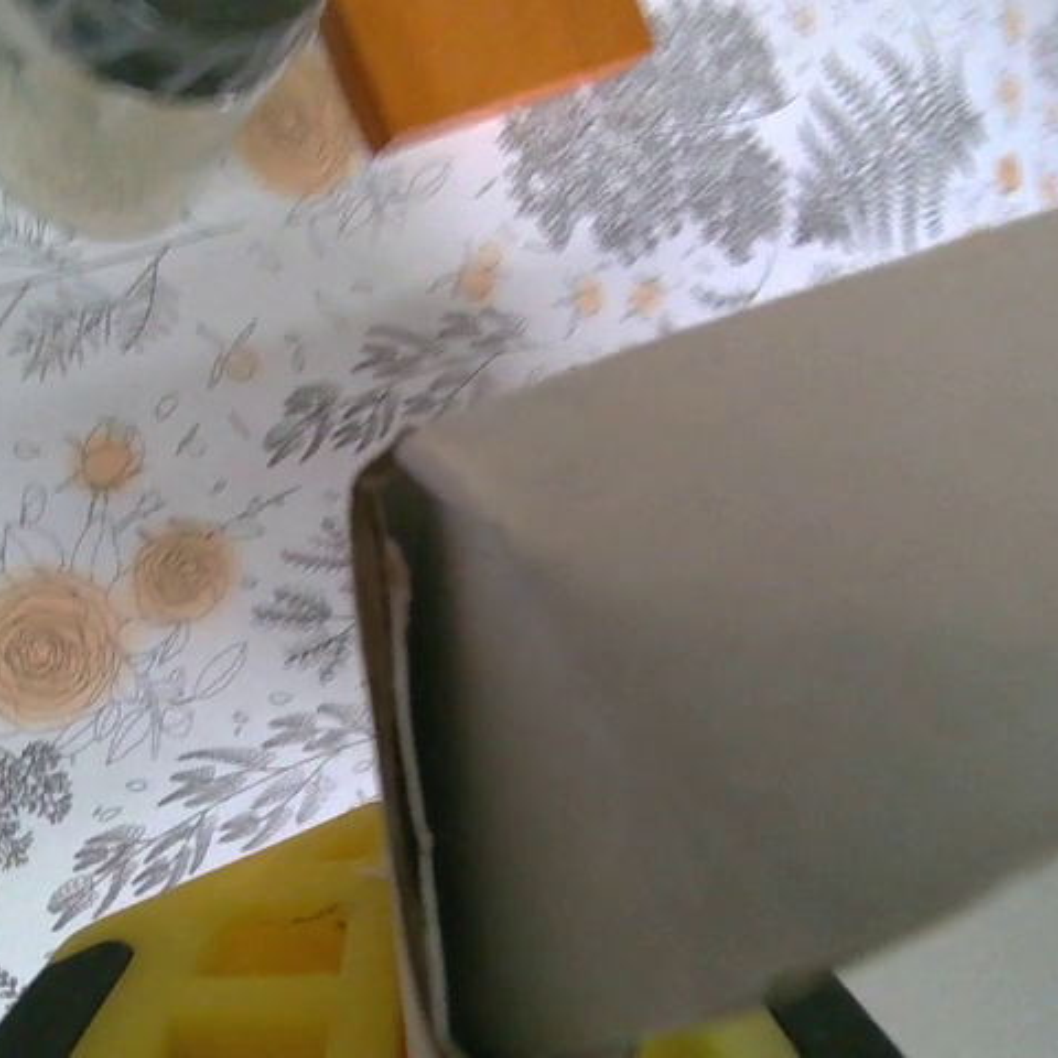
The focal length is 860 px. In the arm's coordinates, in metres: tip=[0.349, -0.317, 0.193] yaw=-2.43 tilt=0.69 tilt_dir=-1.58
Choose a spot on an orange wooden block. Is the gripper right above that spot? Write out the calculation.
Orange wooden block: pixel (430, 67)
Where the gripper would land: (140, 680)
Gap right in the image ≈ 0.081 m
Gap up in the image ≈ 0.188 m
Image right, in the arm's axes = (cos(yaw), sin(yaw)) = (cos(-2.43), sin(-2.43)) = (-0.757, -0.653)
Image up, in the arm's axes = (-sin(yaw), cos(yaw)) = (0.653, -0.757)
Move = gap right × image right + gap up × image up = 0.081 × (-0.757, -0.653) + 0.188 × (0.653, -0.757) = (0.061, -0.195) m
New position = tip + move = (0.349, -0.317) + (0.061, -0.195) = (0.410, -0.512) m
Distance to move = √(0.061² + (-0.195)²) = 0.204 m
Lined up (within 0.02 m)? 0.204 ≥ 0.02, so no
